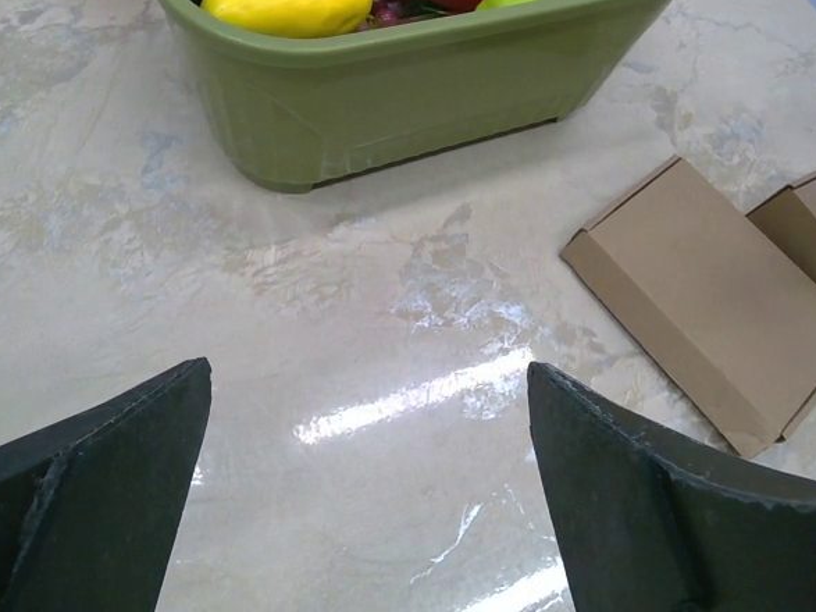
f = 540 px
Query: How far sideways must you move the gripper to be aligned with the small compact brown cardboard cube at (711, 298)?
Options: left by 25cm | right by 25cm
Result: right by 25cm
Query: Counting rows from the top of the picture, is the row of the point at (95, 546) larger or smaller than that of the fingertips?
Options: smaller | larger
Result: larger
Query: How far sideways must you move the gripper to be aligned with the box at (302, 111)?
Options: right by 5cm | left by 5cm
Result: left by 5cm
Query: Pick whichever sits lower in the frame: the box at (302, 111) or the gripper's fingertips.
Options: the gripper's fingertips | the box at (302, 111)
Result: the gripper's fingertips
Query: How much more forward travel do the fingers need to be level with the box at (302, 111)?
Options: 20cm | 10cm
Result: 20cm
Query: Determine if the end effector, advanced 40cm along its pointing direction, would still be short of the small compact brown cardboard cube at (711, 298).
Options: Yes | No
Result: No
